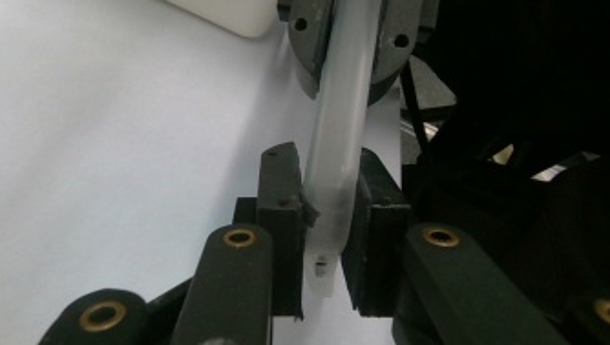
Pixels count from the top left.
Tell me the distance from the viewpoint to the point at 320,165. Answer in inches. Approximately 3.5 inches.
For this photo, is the point at 39,176 or the point at 199,167 closer to the camera? The point at 39,176.
distance from camera to the point at 307,318? Answer in inches. Approximately 8.8 inches.
distance from the point at 199,167 to the point at 152,234? Answer in inches. Approximately 2.1 inches.
Identify whichever of the point at 152,234 and the point at 125,97 lies farther from the camera. The point at 125,97.
depth of the point at 260,148
Answer in inches. Approximately 10.5 inches.
I'm wondering how far the point at 260,148 is from the point at 320,165. Answer in inches. Approximately 7.2 inches.
